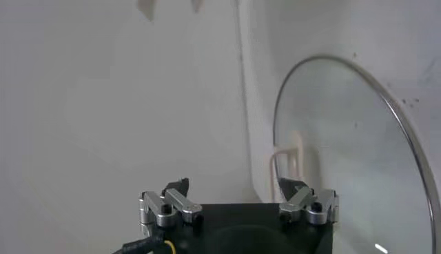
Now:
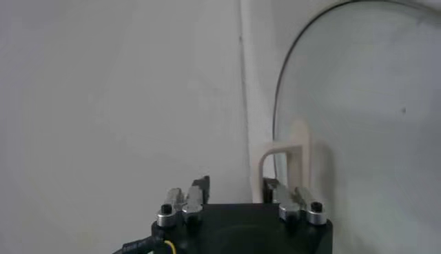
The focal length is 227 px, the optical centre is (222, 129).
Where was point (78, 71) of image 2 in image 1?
[102, 87]
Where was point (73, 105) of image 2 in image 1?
[97, 117]
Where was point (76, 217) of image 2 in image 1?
[98, 216]
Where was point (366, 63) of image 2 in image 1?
[337, 95]
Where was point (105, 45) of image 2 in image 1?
[126, 65]
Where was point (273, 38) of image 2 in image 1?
[273, 64]
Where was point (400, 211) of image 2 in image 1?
[359, 185]
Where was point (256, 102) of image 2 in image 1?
[257, 112]
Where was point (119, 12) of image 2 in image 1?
[139, 37]
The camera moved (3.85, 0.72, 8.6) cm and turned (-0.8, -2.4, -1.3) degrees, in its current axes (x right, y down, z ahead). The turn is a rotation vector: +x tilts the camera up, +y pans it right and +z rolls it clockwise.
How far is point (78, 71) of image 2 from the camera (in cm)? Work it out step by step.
Same point in image 1: (102, 87)
Lens distortion: small
With the camera's turn undone = (102, 87) rotated by (0.8, 2.4, 1.3) degrees = (115, 82)
Shift in x = 115 - 78 = 37 px
Pixels from centre = 115 - 222 = -107 px
Depth = (focal length × move right - pixels from centre × move ahead) / shift = (227 × 3.85 - (-107) × 8.6) / 37 = (873.95 - (-920.2)) / 37 = 1794.15 / 37 = 48.5 cm
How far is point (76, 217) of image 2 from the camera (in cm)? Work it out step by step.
Same point in image 1: (98, 216)
Lens distortion: small
With the camera's turn undone = (98, 216) rotated by (0.8, 2.4, 1.3) degrees = (109, 208)
Shift in x = 109 - 76 = 33 px
Pixels from centre = 109 - 222 = -113 px
Depth = (focal length × move right - pixels from centre × move ahead) / shift = (227 × 3.85 - (-113) × 8.6) / 33 = (873.95 - (-971.8)) / 33 = 1845.75 / 33 = 55.9 cm
